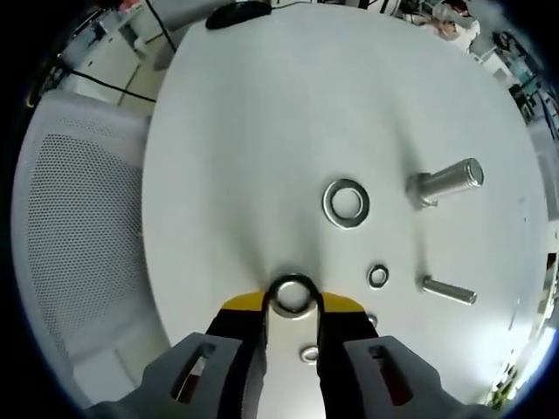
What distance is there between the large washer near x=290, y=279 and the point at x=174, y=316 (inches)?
4.4 inches

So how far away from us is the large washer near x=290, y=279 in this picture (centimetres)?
12.2 centimetres

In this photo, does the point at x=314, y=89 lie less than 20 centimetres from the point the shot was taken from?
yes

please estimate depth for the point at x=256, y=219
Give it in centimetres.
13.0 centimetres

